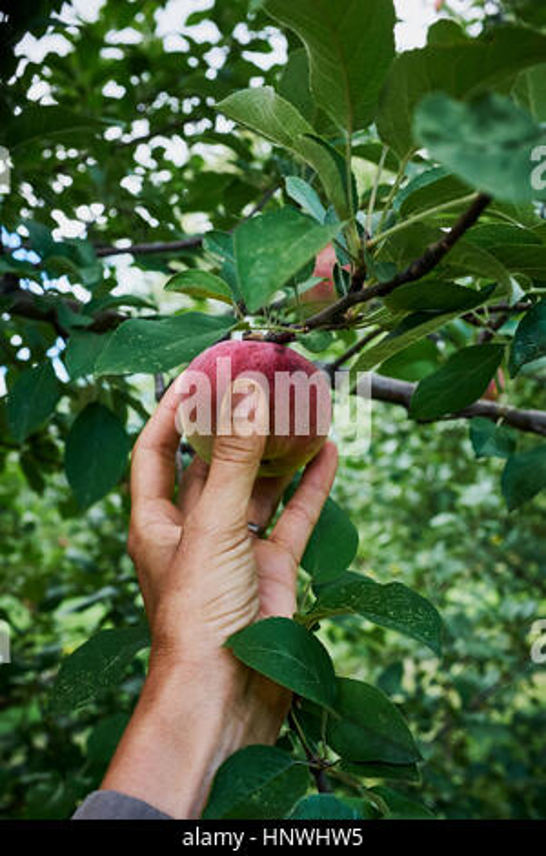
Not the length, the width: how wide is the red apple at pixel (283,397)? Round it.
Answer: Close to 3 inches.
